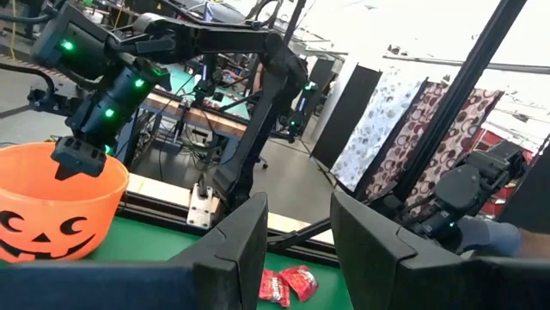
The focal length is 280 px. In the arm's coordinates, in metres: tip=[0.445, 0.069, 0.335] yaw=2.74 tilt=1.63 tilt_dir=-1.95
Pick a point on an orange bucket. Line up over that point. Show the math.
Orange bucket: at (56, 212)
Going straight down, the gripper lands: below the picture
Error right in the picture ≈ -0.237 m
Error up in the picture ≈ 0.220 m
Picture right, in the arm's axes = (cos(yaw), sin(yaw)) = (cos(2.74), sin(2.74)) = (-0.920, 0.391)
Picture up, in the arm's axes = (-sin(yaw), cos(yaw)) = (-0.391, -0.920)
Move = error right * picture right + error up * picture up = -0.237 * (-0.920, 0.391) + 0.220 * (-0.391, -0.920) = (0.132, -0.295) m
Target = tip + move = (0.445, 0.069) + (0.132, -0.295) = (0.577, -0.226) m
Length of the move = sqrt(0.132^2 + (-0.295)^2) = 0.323 m
Lined up to begin with (within 0.02 m)? 0.323 >= 0.02, so no
